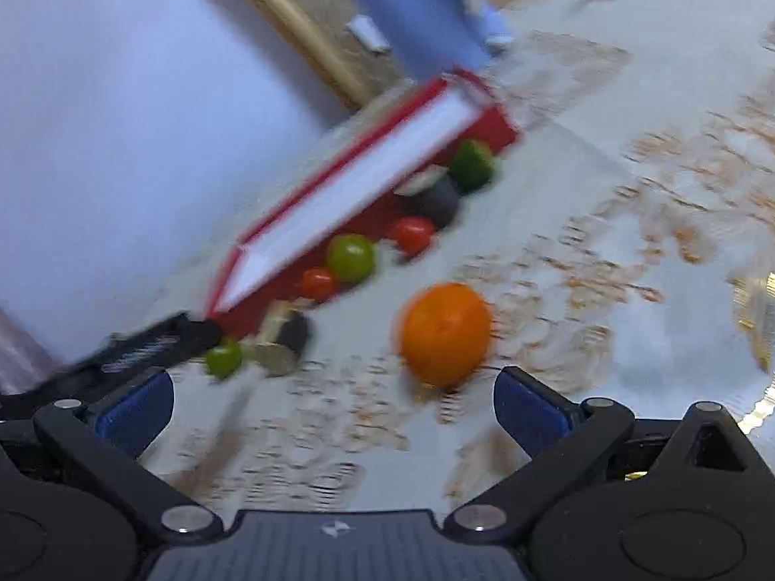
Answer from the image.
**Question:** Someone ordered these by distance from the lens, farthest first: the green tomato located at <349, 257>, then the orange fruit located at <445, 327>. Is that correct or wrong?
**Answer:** correct

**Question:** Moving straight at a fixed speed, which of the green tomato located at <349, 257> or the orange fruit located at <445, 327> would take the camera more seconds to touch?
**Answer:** the green tomato

